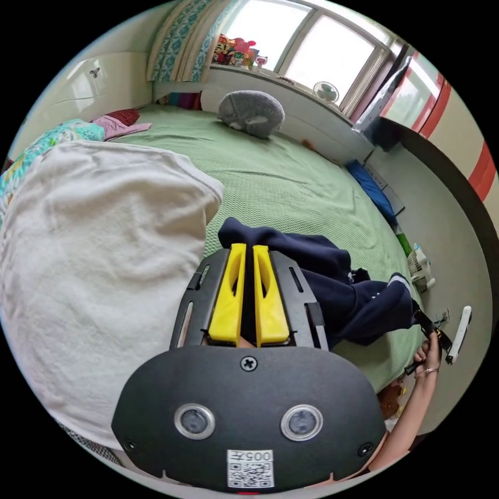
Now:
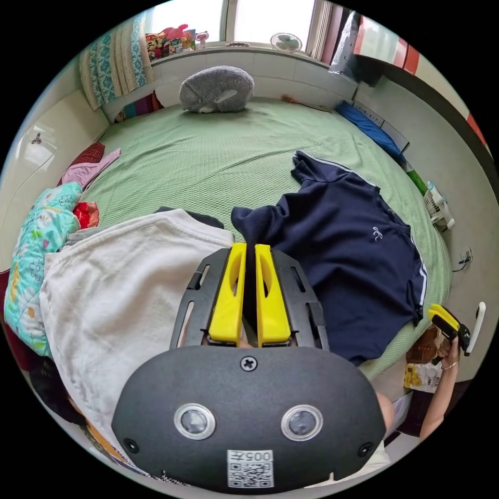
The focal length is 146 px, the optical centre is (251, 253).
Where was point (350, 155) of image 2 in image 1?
[346, 202]
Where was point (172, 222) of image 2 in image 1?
[175, 159]
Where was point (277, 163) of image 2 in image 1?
[278, 184]
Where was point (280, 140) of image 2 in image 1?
[288, 170]
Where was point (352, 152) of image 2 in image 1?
[348, 200]
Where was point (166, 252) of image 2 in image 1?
[158, 174]
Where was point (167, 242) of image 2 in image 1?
[163, 169]
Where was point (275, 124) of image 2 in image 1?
[288, 158]
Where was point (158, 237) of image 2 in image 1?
[158, 163]
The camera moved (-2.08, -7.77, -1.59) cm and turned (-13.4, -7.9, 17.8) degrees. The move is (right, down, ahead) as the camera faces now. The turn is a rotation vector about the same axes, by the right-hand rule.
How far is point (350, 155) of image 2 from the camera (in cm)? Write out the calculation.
In image 1: (346, 202)
Lens distortion: too large to triangulate
Depth: about 45.6 cm
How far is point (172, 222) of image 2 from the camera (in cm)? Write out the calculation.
In image 1: (175, 159)
Lens distortion: too large to triangulate
Depth: about 14.1 cm
